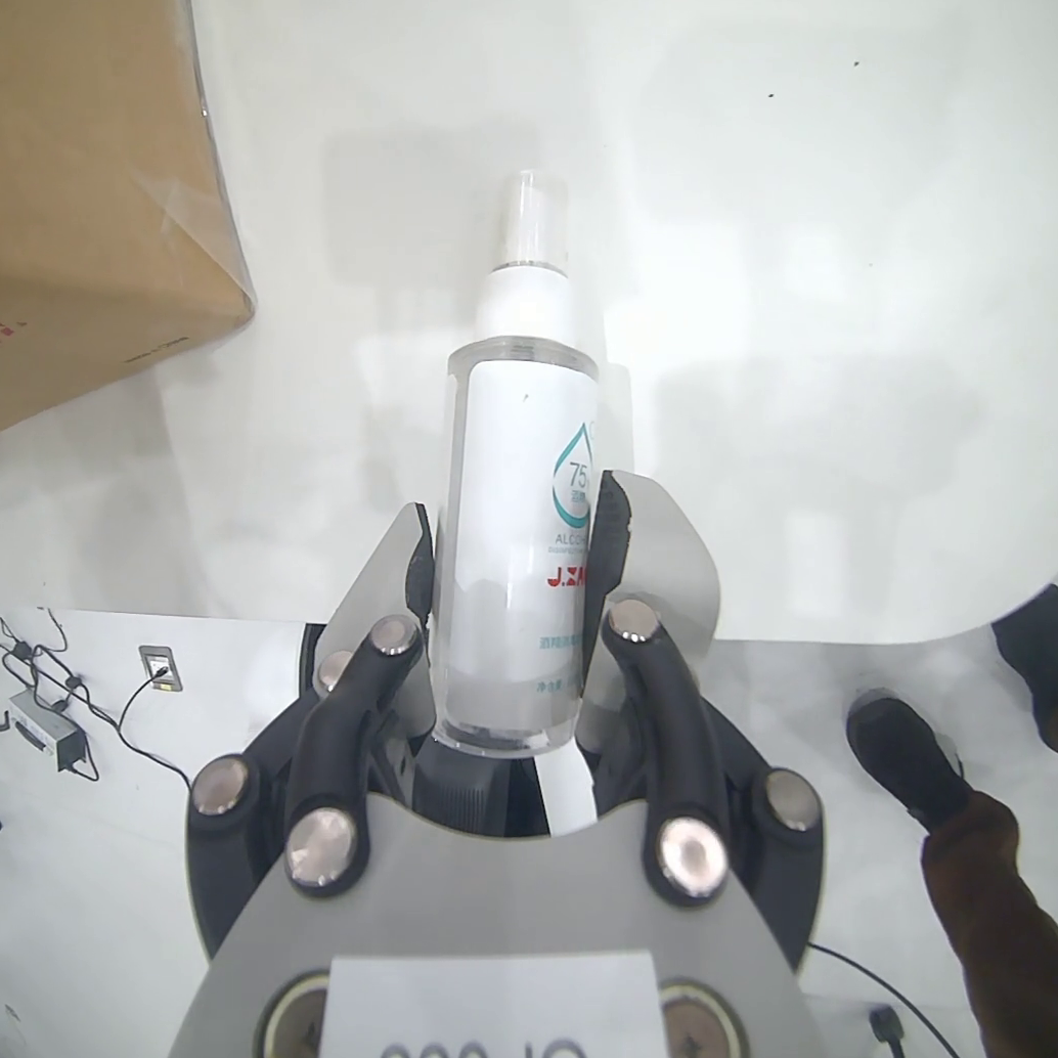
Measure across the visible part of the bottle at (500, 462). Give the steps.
True span ~ 3.3 cm
Endpoints: (451, 459), (593, 469)
Apparent span = sqrt((593 - 451)**2 + (469 - 459)**2) = 142 px
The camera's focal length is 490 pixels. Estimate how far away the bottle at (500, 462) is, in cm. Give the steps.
Depth = focal length * true span / apparent span = 490 * 3.3 / 142 = 11.4 cm
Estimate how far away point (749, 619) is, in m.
0.142
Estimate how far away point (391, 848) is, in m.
0.058
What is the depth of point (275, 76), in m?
0.149
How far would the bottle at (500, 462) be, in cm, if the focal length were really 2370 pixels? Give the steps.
Depth = focal length * true span / apparent span = 2370 * 3.3 / 142 = 55.1 cm
